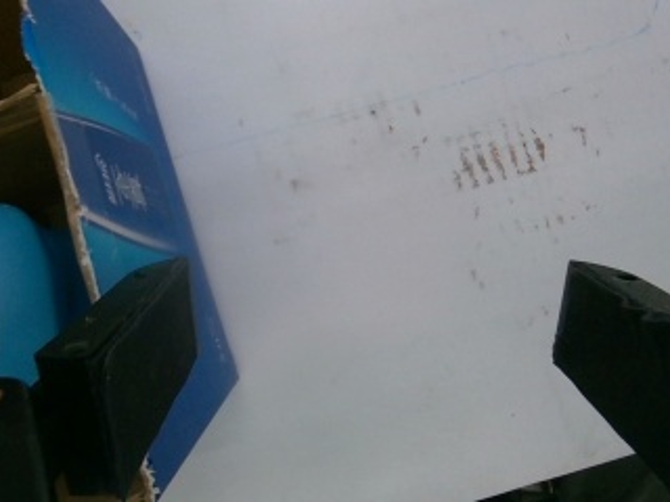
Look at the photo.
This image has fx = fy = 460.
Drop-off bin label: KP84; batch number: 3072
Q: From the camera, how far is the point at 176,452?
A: Close to 18.3 centimetres.
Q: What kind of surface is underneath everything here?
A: It is a flat, whitish surface with some brown marks and a faint blue line on it.
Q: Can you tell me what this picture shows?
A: Two black gripper fingers are over a pale, marked surface, with an open blue cardboard box holding something bright blue at the left.
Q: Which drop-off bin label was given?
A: The drop-off bin label is KP84.
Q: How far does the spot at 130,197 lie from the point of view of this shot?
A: 21.4 centimetres from the camera.
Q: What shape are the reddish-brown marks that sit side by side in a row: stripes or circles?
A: Stripes
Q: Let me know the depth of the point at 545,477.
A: Approximately 33.7 centimetres.
